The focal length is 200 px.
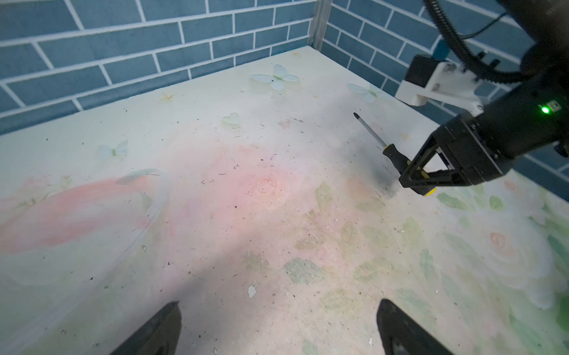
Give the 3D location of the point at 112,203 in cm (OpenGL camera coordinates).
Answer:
(-21.9, -1.8, -26.2)

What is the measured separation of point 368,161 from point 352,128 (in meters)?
0.087

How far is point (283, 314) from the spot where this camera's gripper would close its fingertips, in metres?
0.147

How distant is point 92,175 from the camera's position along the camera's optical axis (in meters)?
0.281

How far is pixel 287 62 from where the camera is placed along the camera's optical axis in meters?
0.537

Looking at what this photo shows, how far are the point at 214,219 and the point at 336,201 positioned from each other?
0.182 meters

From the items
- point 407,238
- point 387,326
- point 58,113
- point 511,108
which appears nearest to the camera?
point 387,326

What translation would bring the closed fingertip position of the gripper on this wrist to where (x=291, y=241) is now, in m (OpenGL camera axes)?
(0.018, -0.015, -0.170)

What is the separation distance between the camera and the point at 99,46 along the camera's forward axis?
329 millimetres

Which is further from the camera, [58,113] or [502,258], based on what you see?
[58,113]

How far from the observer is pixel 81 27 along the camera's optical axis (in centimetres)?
30.4

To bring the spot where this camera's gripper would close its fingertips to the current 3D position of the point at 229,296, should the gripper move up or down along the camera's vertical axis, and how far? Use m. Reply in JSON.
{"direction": "down", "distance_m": 0.061}

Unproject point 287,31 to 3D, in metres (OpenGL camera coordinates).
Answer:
(0.025, 0.410, -0.553)

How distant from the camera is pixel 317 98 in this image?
0.461 meters

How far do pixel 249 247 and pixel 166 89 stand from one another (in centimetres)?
35.5

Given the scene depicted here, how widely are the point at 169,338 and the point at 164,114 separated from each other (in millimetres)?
375

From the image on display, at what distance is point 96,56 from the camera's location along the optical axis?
1.096 ft

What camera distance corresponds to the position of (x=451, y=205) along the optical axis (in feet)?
1.097

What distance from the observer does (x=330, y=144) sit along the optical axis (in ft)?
1.240

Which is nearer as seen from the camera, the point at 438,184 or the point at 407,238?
the point at 438,184

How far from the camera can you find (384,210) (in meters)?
0.310

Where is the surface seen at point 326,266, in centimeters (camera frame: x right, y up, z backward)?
(6.1, -9.2, -25.2)

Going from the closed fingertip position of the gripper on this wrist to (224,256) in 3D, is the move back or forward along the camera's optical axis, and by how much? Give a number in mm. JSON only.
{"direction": "forward", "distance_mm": 150}

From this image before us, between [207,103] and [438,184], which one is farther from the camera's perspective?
[207,103]

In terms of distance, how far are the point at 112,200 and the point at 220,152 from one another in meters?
0.158

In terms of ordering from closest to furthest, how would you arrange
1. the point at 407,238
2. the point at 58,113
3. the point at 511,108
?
the point at 511,108 < the point at 407,238 < the point at 58,113

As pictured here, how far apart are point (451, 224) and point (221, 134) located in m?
0.403
